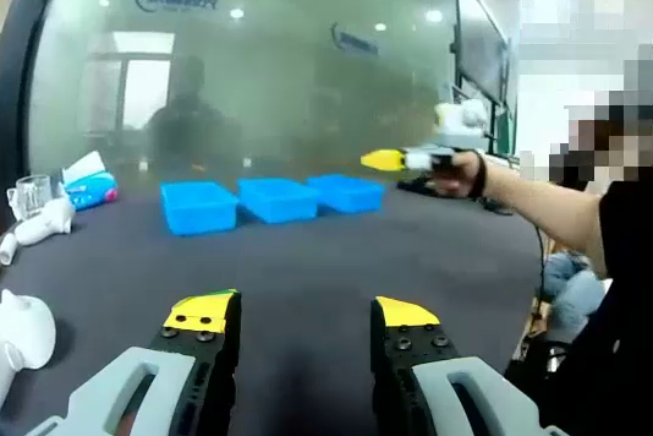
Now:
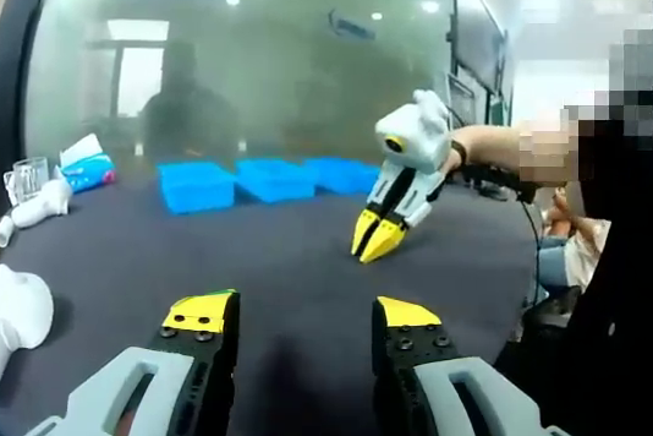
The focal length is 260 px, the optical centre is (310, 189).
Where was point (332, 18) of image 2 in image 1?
[334, 32]
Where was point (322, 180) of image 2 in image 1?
[325, 200]
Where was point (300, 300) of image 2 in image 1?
[303, 324]
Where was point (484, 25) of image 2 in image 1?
[487, 33]
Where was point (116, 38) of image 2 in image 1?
[121, 50]
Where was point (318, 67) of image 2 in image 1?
[322, 82]
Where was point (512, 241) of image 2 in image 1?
[518, 255]
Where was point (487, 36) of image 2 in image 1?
[490, 44]
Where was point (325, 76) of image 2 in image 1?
[330, 91]
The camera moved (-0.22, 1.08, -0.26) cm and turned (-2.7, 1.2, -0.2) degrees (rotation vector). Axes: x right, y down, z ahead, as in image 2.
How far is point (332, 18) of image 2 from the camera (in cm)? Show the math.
In image 1: (334, 32)
Lens distortion: too large to triangulate
Depth: about 75.8 cm
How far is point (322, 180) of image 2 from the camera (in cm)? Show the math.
In image 1: (325, 200)
Lens distortion: small
With the camera's turn undone = (325, 200) rotated by (2.7, -1.2, 0.2) degrees = (320, 188)
Parallax in y = 188 - 180 = 8 px, too small to triangulate
Depth: about 61.4 cm
